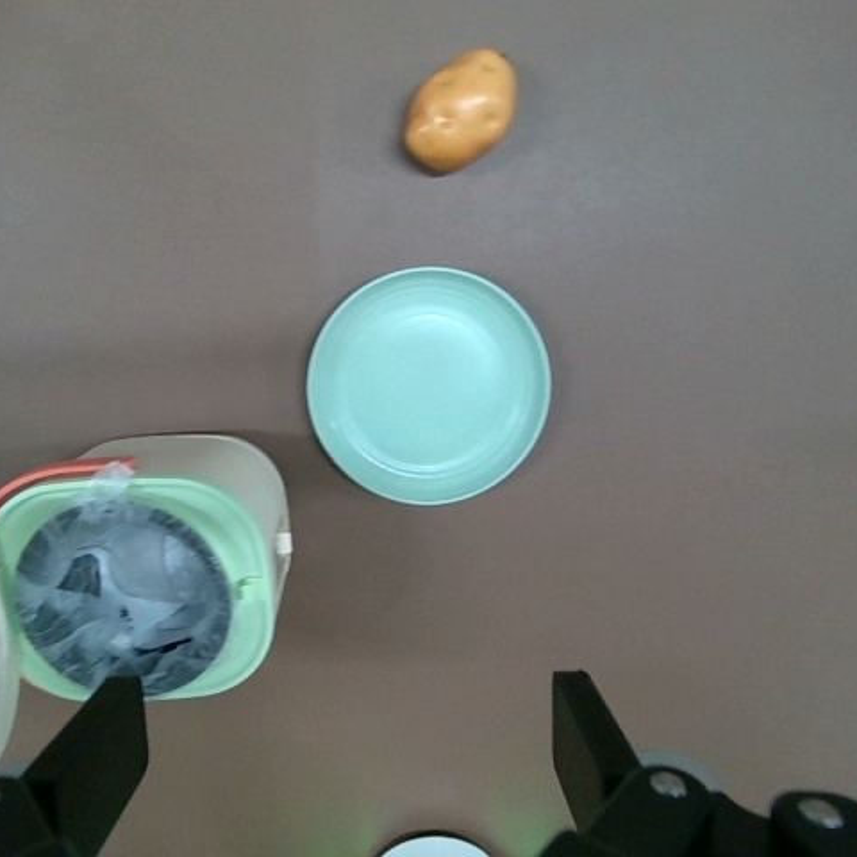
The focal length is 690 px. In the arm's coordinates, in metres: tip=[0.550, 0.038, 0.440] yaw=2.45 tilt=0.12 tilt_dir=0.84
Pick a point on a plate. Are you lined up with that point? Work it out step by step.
Plate: pixel (429, 370)
Where the gripper would land: (390, 364)
Offset right in the picture ≈ 0.031 m
Offset up in the picture ≈ -0.007 m
Picture right, in the arm's axes = (cos(yaw), sin(yaw)) = (cos(2.45), sin(2.45)) = (-0.770, 0.638)
Picture up, in the arm's axes = (-sin(yaw), cos(yaw)) = (-0.638, -0.770)
Move = offset right * picture right + offset up * picture up = 0.031 * (-0.770, 0.638) + (-0.007) * (-0.638, -0.770) = (-0.019, 0.025) m
Target = tip + move = (0.550, 0.038) + (-0.019, 0.025) = (0.531, 0.063) m
Distance to move = sqrt((-0.019)^2 + 0.025^2) = 0.031 m
Lined up (within 0.02 m)? 0.031 >= 0.02, so no
